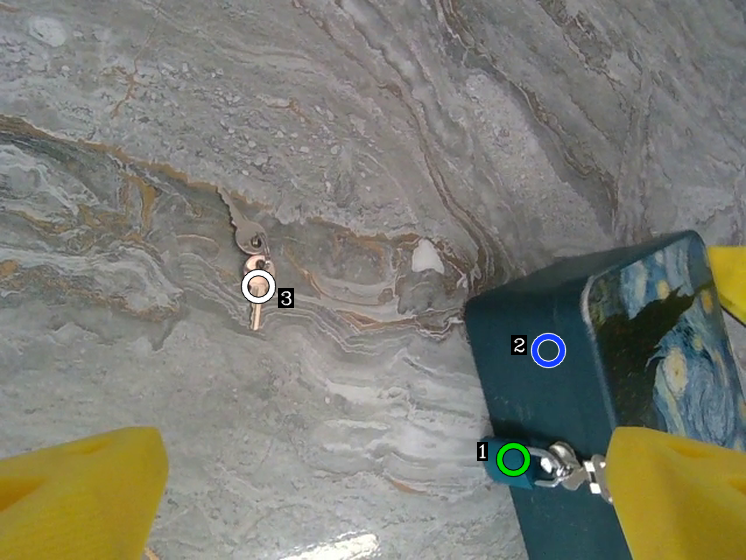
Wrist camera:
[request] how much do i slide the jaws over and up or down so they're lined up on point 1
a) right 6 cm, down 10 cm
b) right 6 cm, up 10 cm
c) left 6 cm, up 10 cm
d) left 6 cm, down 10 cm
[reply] a)
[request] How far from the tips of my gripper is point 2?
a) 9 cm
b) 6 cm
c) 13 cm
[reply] c)
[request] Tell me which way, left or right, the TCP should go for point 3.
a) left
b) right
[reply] a)
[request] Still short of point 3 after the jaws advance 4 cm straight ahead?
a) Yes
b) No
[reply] a)
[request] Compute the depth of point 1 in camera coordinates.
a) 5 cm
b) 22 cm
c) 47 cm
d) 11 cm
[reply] b)
